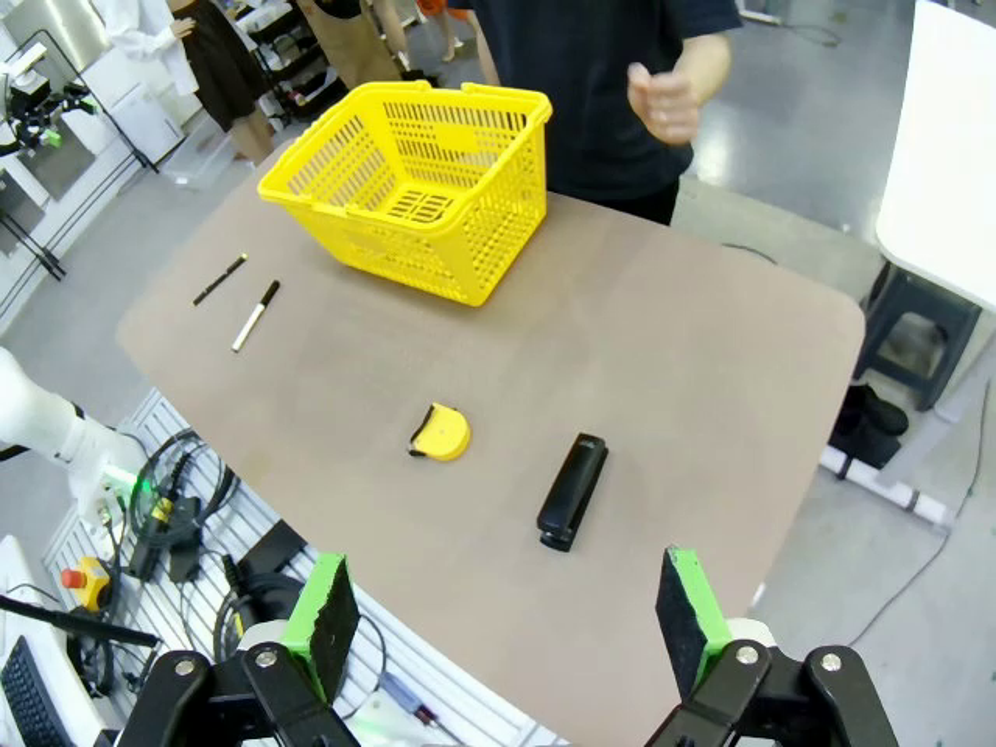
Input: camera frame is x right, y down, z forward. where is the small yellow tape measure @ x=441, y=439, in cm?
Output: (-6.4, 6.0, 62.3)
